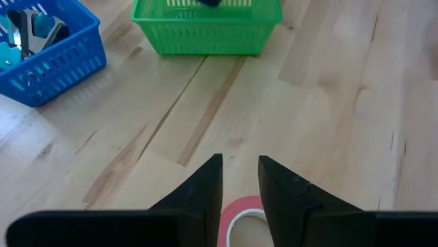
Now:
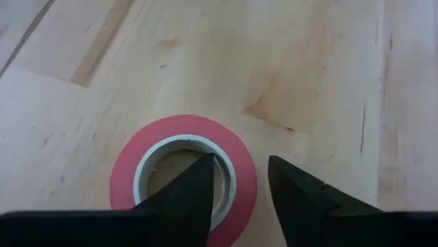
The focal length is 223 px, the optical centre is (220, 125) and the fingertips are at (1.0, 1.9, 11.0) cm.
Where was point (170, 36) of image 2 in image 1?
[238, 136]
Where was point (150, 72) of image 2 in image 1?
[224, 160]
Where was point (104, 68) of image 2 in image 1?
[196, 155]
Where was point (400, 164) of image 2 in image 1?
out of view
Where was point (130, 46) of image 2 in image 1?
[213, 141]
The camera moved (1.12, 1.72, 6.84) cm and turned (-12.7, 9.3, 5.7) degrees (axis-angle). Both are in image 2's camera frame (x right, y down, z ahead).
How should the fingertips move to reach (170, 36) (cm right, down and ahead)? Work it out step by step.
In image 1: (238, 136)
Lens distortion: small
Corrected for the turn = (238, 136) rotated by (12.7, -9.3, -5.7) degrees = (200, 86)
Parallax in y = 86 - 36 = 50 px
Pixels from centre = 86 - 125 = -39 px
Depth = (focal length * move down - pixels from centre * move ahead) / parallax = (223 * 1.72 - (-39) * 6.84) / 50 = (383.56 - (-266.76)) / 50 = 650.32 / 50 = 13.0 cm
Right of the camera = (x - centre x) * depth / focal length = (170 - 220) * 13.0 / 223 = -2.9 cm
Down from the camera = (y - centre y) * depth / focal length = (36 - 125) * 13.0 / 223 = -5.2 cm
Offset = (right, down, depth) - fingertips = (-2.9, -5.2, 13.0) - (1.0, 1.9, 11.0) = (-3.9, -7.1, 2.0) cm
Between the fingers? no
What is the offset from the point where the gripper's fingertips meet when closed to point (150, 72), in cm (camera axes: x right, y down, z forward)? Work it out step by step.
In image 1: (224, 160)
Lens distortion: small
Corrected for the turn = (224, 160) rotated by (12.7, -9.3, -5.7) degrees = (189, 112)
Parallax in y = 112 - 72 = 40 px
Pixels from centre = 112 - 125 = -13 px
Depth = (focal length * move down - pixels from centre * move ahead) / parallax = (223 * 1.72 - (-13) * 6.84) / 40 = (383.56 - (-88.92)) / 40 = 472.48 / 40 = 11.8 cm
Right of the camera = (x - centre x) * depth / focal length = (150 - 220) * 11.8 / 223 = -3.7 cm
Down from the camera = (y - centre y) * depth / focal length = (72 - 125) * 11.8 / 223 = -2.8 cm
Offset = (right, down, depth) - fingertips = (-3.7, -2.8, 11.8) - (1.0, 1.9, 11.0) = (-4.7, -4.7, 0.8) cm
Between the fingers? no
